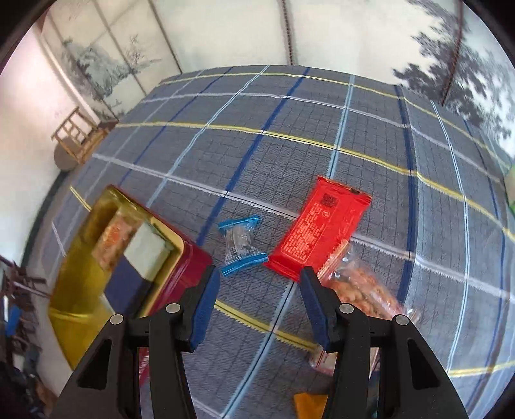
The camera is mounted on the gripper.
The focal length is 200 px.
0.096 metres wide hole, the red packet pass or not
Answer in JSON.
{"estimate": true}
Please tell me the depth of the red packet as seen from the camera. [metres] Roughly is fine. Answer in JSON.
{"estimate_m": 0.18}
